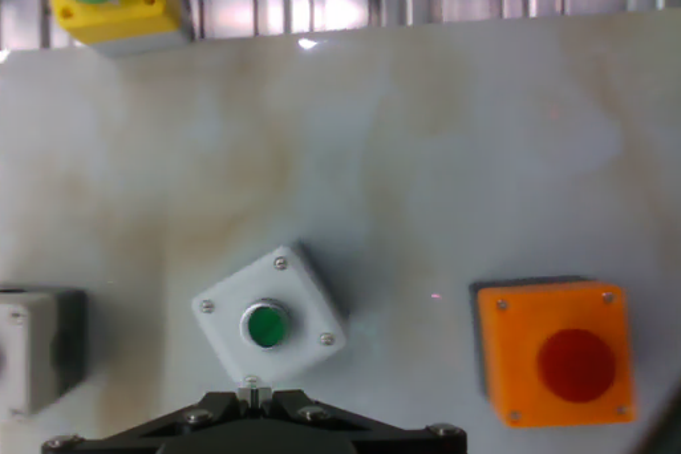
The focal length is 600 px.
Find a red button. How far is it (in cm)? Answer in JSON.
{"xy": [575, 356], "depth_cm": 31.6}
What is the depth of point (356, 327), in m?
0.413
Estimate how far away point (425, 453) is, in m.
0.117
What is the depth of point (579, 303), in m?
0.335
